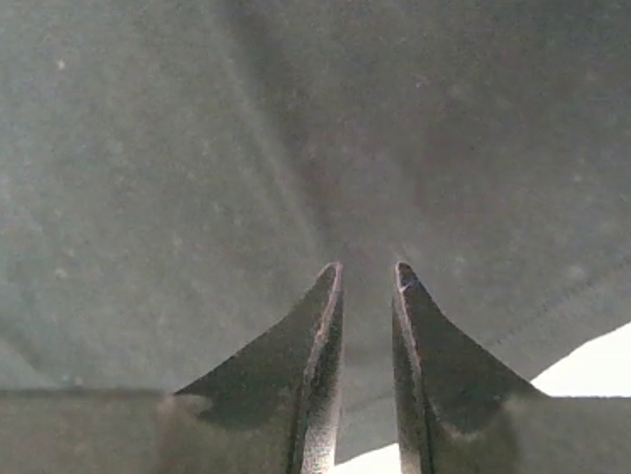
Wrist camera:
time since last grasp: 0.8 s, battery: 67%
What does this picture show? It shows a close-up of a gripper's two pointed fingers in front of a dark grey piece of cloth, with a bit of white surface beyond it.
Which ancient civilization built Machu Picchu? The Inca
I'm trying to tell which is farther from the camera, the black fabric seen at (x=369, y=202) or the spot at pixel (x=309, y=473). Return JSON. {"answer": "black fabric seen at (x=369, y=202)"}
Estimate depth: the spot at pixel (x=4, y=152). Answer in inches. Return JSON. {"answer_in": 8.2}
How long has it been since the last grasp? 0.8 s
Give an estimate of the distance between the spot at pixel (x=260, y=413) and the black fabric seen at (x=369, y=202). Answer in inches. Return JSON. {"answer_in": 4.7}
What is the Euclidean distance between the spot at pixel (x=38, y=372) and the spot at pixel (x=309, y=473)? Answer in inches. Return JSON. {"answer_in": 8.4}
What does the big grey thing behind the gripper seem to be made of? It looks like it's made of cloth.
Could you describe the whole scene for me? A dark grey sheet of cloth fills most of the view, with a soft crease running down it and small pale specks scattered over it. Two dark, pointed gripper fingers reach up from the bottom edge with a gap between them. A bright white surface shows past the edge of the cloth at the bottom and lower right.
